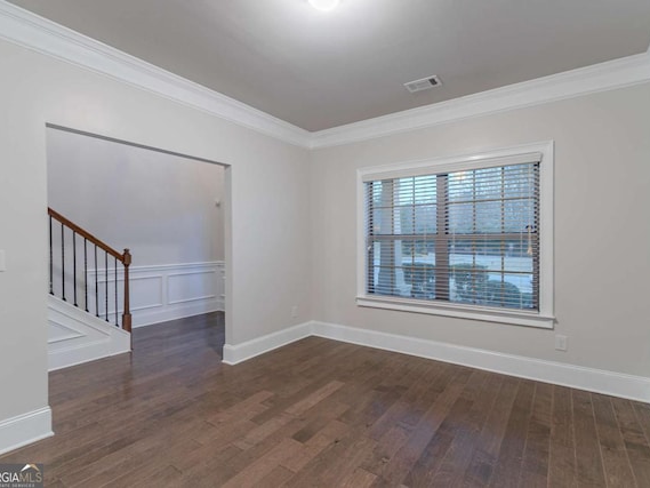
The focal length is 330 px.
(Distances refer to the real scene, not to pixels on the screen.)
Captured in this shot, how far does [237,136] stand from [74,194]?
274 centimetres

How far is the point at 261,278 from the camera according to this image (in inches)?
150

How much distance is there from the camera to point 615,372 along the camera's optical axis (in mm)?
2614

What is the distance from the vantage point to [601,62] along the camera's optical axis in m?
2.56

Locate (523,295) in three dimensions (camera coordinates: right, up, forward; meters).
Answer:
(1.90, -0.49, 3.07)

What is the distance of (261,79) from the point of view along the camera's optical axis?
2924 millimetres

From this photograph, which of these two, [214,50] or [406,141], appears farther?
[406,141]

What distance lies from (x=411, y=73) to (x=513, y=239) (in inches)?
70.6

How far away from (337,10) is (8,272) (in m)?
2.61

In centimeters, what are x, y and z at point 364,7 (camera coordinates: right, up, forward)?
(25, 143, 199)

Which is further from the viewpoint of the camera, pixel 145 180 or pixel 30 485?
pixel 145 180

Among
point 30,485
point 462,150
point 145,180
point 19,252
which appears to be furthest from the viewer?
point 145,180

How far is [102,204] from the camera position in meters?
4.88

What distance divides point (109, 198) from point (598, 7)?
5.74 metres

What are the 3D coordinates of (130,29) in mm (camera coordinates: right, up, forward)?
(-1293, 1434, 2248)

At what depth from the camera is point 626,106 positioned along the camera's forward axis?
256 cm

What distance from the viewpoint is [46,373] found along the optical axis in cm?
226

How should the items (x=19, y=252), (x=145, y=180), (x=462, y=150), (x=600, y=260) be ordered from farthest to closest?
(x=145, y=180) → (x=462, y=150) → (x=600, y=260) → (x=19, y=252)

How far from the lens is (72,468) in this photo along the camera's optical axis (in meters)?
1.90

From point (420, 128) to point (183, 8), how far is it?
2.48 meters

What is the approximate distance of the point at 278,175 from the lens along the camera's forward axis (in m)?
4.03

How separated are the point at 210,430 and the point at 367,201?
9.38 ft
